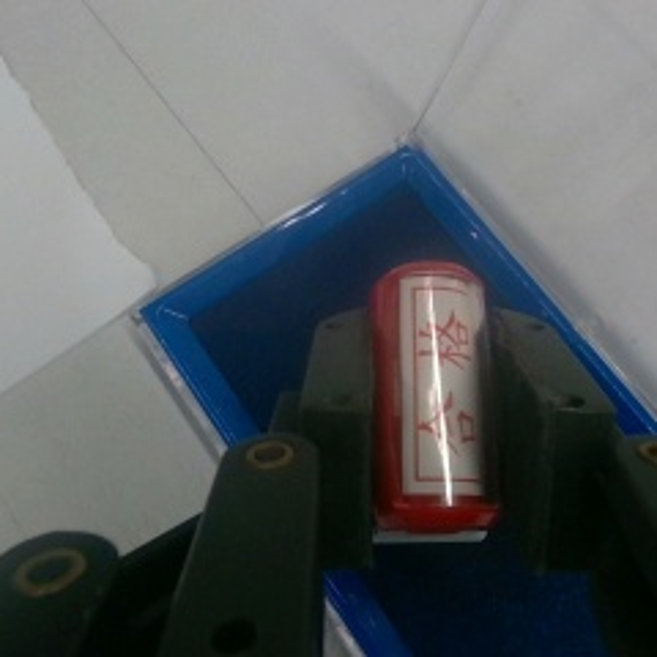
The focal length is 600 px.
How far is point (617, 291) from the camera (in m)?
0.166
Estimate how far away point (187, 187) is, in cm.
17.0
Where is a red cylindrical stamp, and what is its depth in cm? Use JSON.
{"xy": [436, 496], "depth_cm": 8.2}
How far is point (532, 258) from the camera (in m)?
0.168
